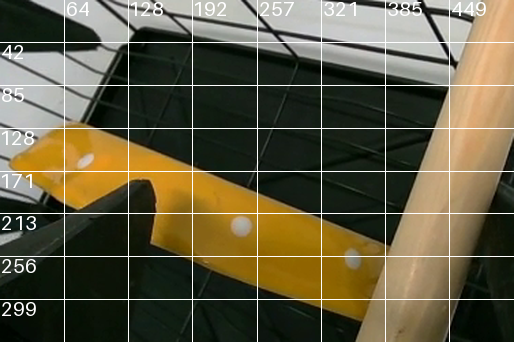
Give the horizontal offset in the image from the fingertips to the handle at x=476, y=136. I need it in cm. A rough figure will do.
4 centimeters right
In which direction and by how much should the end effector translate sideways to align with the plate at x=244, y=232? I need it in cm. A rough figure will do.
2 centimeters left
